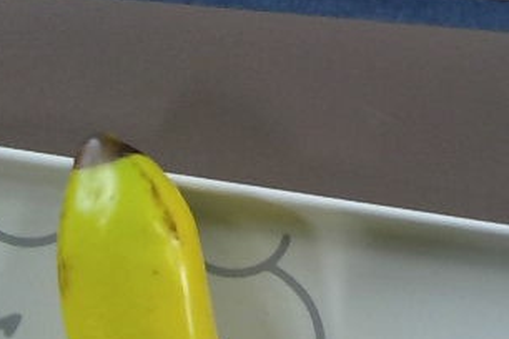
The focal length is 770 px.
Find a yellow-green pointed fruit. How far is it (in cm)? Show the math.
Location: (135, 303)
Edges: (65, 321), (209, 293)
Span in the image = √((209 − 65)² + (321 − 293)²) = 147 px
Real span ≈ 3.2 cm
Distance = focal length × real span ÷ span in the image = 770 × 3.2 ÷ 147 = 16.8 cm
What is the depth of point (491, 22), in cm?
22.3
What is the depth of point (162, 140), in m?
0.212
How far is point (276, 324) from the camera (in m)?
0.205
